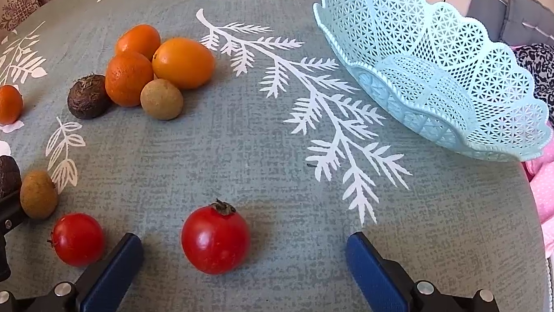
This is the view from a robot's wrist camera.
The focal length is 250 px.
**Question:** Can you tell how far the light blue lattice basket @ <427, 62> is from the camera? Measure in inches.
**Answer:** 7.2 inches

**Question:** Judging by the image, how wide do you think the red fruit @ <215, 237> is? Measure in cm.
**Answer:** 2.8 centimeters

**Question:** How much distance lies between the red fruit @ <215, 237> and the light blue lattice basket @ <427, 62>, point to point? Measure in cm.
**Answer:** 25.1 centimeters

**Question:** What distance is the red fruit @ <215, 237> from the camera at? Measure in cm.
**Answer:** 9.2 centimeters

